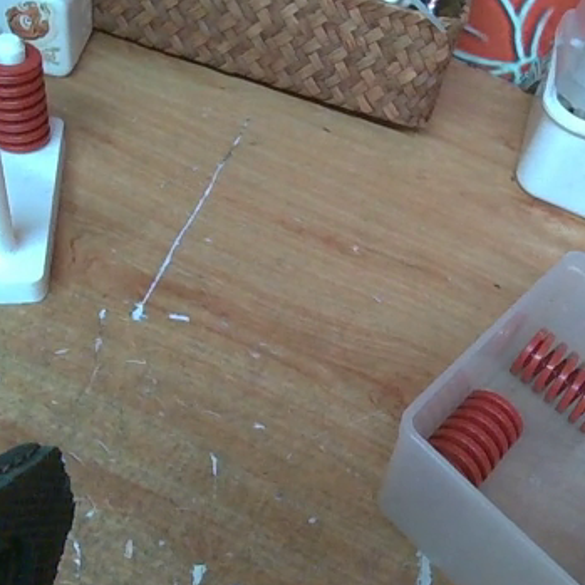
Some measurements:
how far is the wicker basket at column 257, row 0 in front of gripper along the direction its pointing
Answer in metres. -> The wicker basket at column 257, row 0 is 0.364 metres ahead.
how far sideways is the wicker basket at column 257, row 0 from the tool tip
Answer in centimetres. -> My estimate is 7.8 centimetres to the left.
